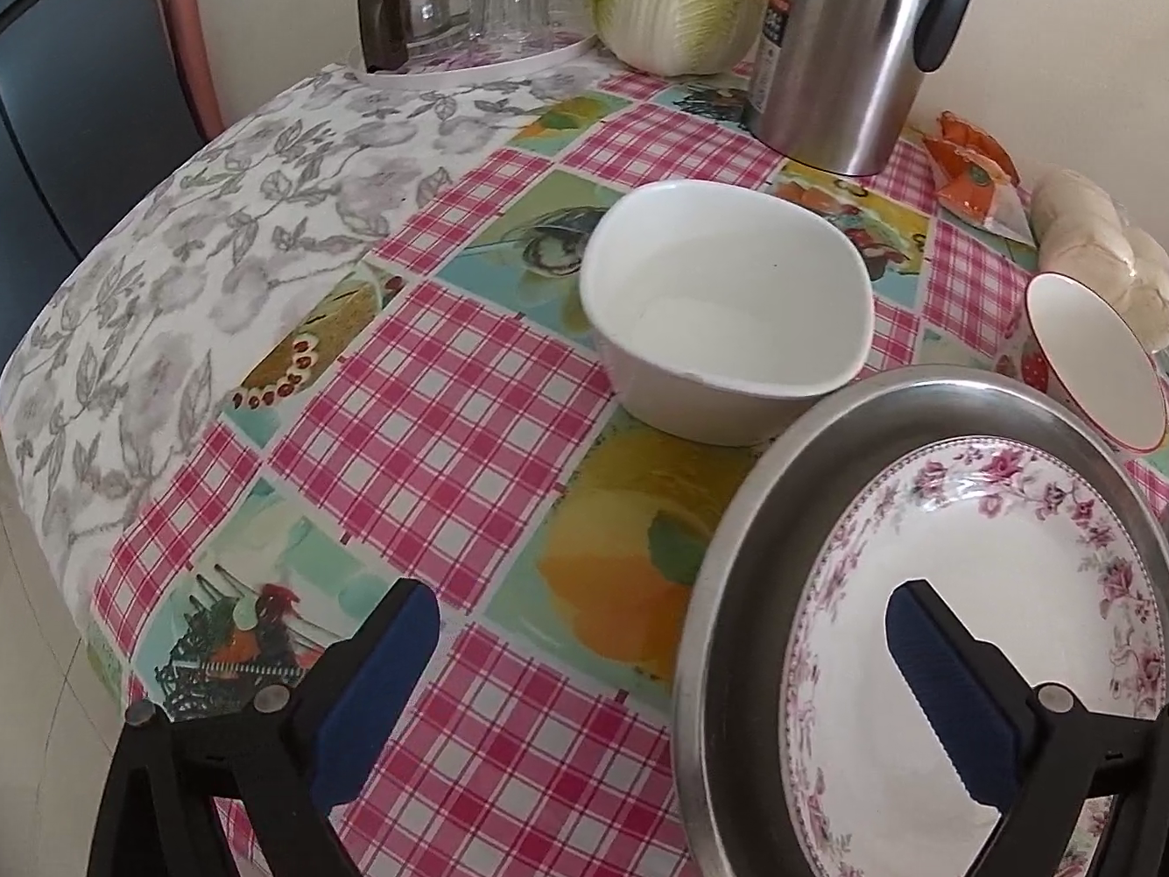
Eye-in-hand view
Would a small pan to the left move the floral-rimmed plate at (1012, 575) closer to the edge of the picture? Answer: yes
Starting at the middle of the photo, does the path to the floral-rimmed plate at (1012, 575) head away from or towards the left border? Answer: away from
